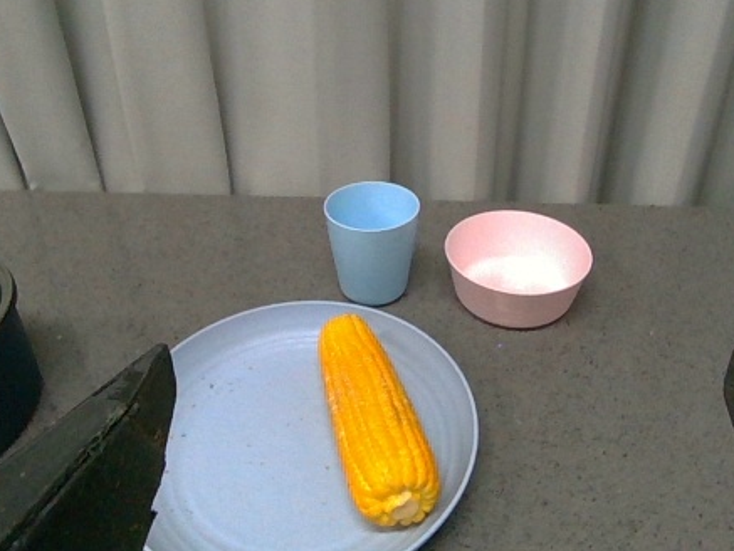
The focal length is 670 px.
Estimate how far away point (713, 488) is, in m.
0.404
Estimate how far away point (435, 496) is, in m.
0.369
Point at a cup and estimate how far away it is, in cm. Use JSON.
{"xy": [372, 215], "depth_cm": 57.8}
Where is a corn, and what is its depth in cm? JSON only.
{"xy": [387, 456], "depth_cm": 36.9}
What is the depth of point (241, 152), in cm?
71.6
